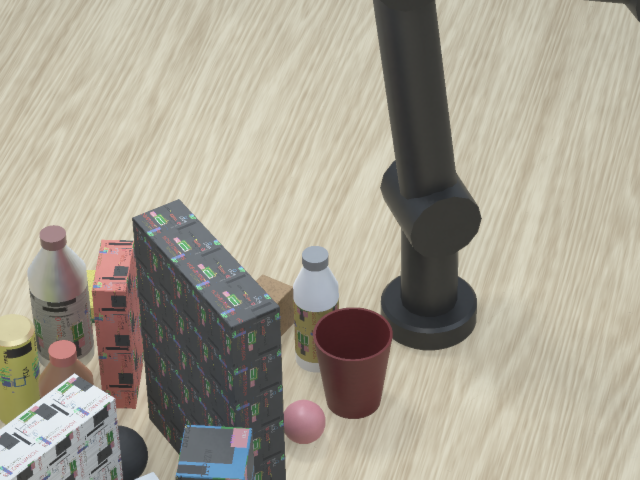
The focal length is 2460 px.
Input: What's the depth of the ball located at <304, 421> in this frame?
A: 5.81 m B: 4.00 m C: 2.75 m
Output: C
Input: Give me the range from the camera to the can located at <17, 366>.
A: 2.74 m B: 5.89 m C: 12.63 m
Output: A
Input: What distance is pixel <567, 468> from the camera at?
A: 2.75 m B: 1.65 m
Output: A
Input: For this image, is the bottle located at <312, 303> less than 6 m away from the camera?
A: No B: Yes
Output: B
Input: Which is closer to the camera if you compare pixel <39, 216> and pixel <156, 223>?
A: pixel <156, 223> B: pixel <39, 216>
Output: A
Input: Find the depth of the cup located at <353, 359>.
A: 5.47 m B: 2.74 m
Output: B
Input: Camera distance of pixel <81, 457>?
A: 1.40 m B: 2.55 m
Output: B
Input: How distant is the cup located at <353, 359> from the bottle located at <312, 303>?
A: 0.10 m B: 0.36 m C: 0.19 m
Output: A
